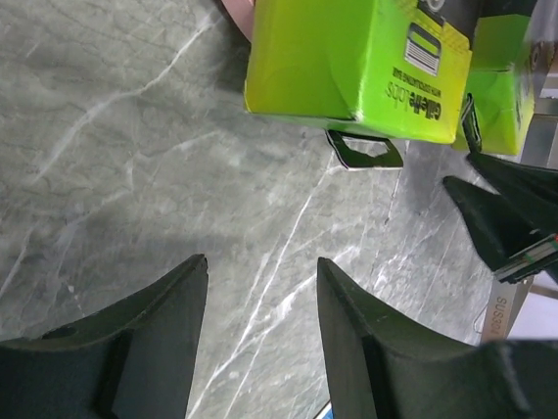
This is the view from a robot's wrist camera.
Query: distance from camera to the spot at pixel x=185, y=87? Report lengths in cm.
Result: 16.9
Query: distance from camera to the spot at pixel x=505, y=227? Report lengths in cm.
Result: 30.1
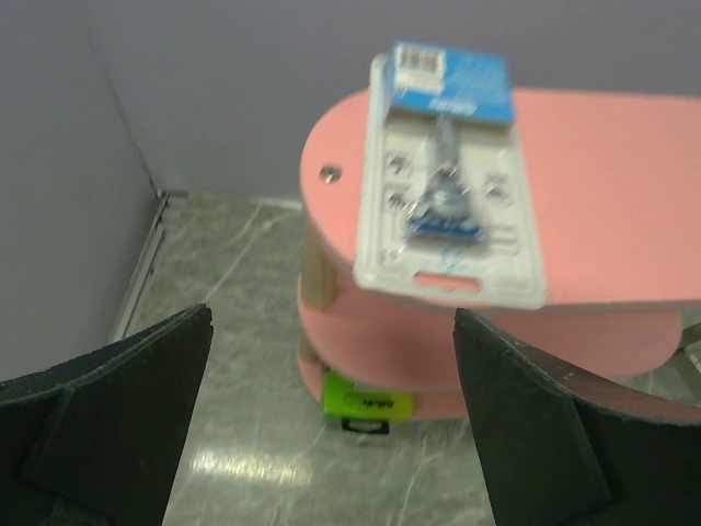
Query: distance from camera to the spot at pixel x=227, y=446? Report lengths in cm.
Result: 50.6
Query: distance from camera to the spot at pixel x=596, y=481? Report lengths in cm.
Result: 6.4
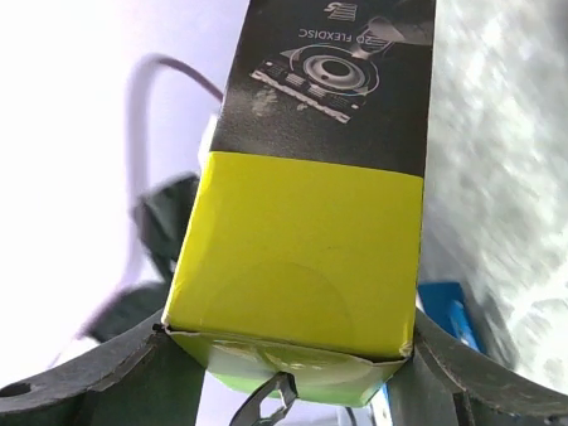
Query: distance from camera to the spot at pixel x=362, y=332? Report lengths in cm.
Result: 10.1
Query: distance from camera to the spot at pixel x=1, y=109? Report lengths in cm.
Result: 55.2
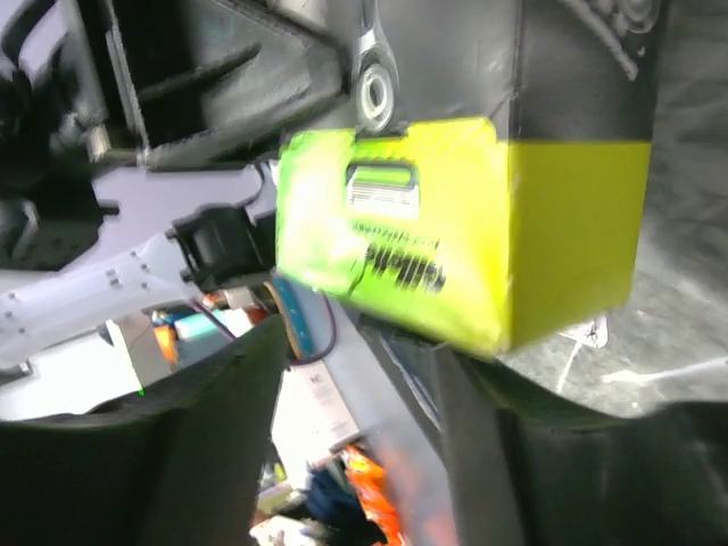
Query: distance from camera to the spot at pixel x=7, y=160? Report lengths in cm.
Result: 22.1
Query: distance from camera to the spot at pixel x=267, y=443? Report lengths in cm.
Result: 12.8
